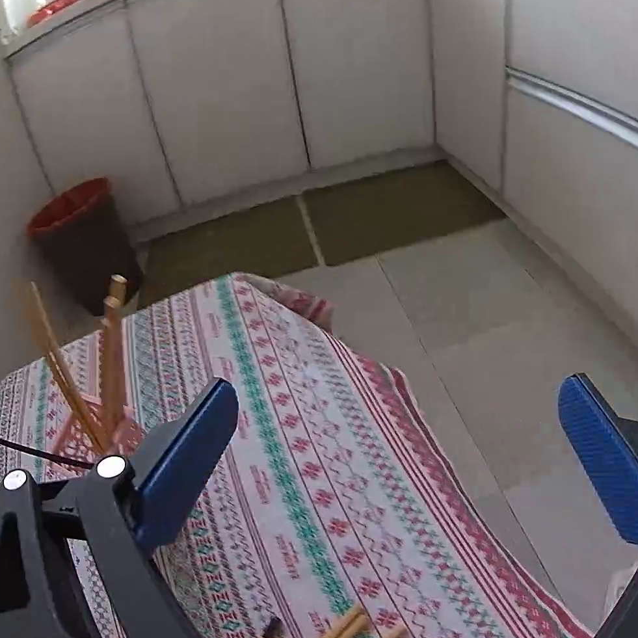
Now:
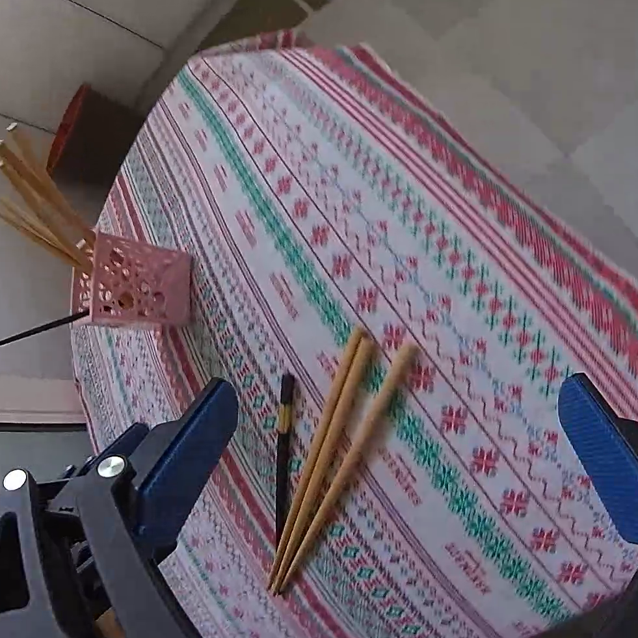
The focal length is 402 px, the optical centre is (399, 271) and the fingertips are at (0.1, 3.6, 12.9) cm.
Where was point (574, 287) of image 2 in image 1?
[527, 607]
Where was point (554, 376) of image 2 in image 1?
out of view
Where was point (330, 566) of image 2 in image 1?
out of view
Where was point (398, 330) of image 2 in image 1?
[392, 615]
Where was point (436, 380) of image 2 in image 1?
out of view
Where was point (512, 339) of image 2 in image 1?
[481, 634]
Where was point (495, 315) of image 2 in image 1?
[472, 618]
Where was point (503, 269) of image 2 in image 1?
[484, 593]
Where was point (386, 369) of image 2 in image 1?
out of view
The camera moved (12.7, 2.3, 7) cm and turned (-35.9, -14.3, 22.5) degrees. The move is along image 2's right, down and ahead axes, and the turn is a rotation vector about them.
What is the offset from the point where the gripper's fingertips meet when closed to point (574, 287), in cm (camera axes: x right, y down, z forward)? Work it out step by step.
In image 1: (527, 607)
Lens distortion: too large to triangulate
Depth by eye ≈ 19.0 cm
Right of the camera ≈ 8.9 cm
Down from the camera ≈ 0.8 cm
Offset = (right, down, depth) − fingertips = (8.9, 0.8, 19.0) − (0.1, 3.6, 12.9) = (8.8, -2.8, 6.1) cm
Would the fingertips close on that exact spot? no
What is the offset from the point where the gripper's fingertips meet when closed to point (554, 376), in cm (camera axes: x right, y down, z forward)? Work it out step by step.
In image 1: out of view, so can't triangulate
Depth by eye ≈ 18.1 cm
Right of the camera ≈ 7.5 cm
Down from the camera ≈ 5.1 cm
Offset = (right, down, depth) − fingertips = (7.5, 5.1, 18.1) − (0.1, 3.6, 12.9) = (7.4, 1.5, 5.2) cm
Would the fingertips close on that exact spot? no
